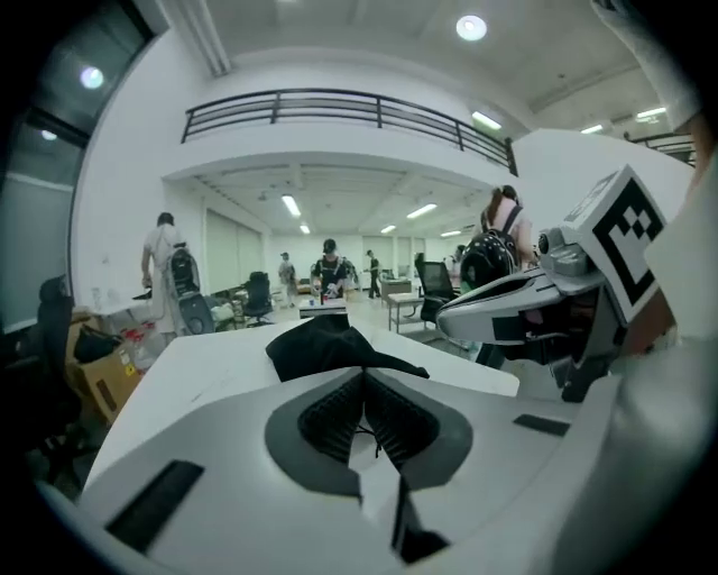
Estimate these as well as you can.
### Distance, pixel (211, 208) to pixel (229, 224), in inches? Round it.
~38 in

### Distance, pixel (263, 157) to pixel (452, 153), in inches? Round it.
~107 in

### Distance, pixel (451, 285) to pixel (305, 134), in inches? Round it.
~100 in

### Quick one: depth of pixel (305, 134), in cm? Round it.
Pixel (305, 134) sits about 163 cm away.

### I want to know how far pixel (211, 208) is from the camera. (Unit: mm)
Its depth is about 2602 mm.

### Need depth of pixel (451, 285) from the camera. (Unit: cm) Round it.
179 cm from the camera.

